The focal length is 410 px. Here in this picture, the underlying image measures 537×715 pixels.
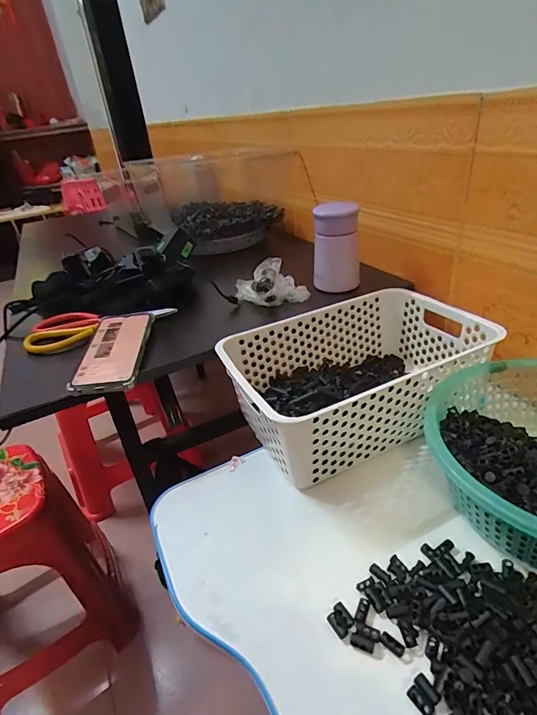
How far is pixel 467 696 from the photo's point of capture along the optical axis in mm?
272

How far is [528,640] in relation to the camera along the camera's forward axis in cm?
28.9

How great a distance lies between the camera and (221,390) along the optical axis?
5.225 feet

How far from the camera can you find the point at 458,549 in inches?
14.45

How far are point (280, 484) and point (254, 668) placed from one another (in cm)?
17.4

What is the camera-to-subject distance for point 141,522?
3.988 feet

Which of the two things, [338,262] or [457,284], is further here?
[338,262]

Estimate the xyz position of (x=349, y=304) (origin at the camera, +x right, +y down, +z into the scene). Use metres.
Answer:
(0.120, -0.079, 0.602)

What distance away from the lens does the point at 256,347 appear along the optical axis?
1.818ft

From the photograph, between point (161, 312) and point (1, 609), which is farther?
point (1, 609)

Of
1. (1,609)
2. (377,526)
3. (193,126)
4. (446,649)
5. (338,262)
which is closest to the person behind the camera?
(446,649)

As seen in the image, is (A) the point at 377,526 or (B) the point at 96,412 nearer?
(A) the point at 377,526

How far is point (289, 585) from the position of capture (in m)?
0.358

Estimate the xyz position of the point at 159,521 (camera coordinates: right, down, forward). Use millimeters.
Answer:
(-115, 173, 430)

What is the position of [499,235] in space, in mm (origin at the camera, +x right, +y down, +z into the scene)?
(292, -154, 514)

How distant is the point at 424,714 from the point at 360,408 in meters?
0.233

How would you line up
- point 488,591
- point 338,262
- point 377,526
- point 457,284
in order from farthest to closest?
1. point 338,262
2. point 457,284
3. point 377,526
4. point 488,591

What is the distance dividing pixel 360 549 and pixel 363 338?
0.332 metres

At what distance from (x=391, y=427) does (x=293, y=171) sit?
0.730m

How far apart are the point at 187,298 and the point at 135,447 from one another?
279 millimetres

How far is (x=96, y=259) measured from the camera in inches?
27.64

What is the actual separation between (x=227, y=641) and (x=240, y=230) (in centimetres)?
72.6

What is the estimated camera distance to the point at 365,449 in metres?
0.451
